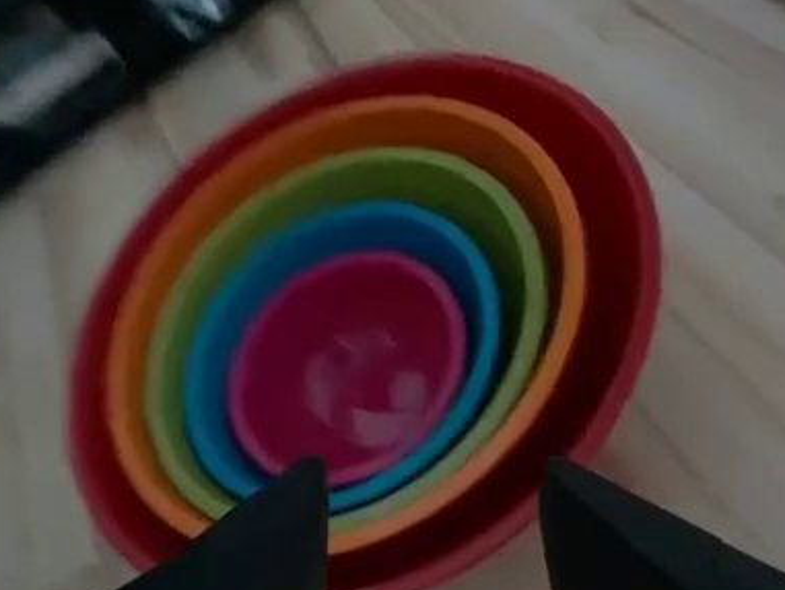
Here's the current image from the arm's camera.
- which is further from the gripper's fingertips, the green bowl located at (423, 178) or the red bowl located at (411, 562)? give the object's name.
- the green bowl
- Is the orange bowl located at (423, 122) supposed to come closer to the camera or go farther from the camera to get to the red bowl located at (411, 562)?
- closer
- When the orange bowl located at (423, 122) is moved to the red bowl located at (411, 562), is the motion up or down in the image?
- down
